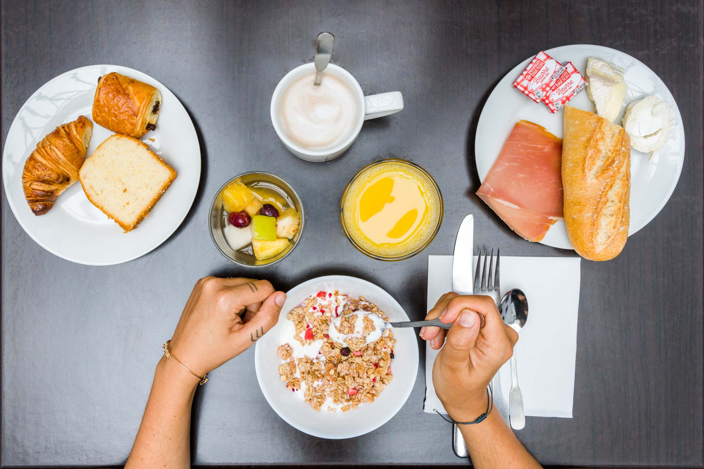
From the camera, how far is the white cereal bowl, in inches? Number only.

18.3

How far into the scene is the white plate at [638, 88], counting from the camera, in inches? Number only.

18.1

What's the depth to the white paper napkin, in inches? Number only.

18.9

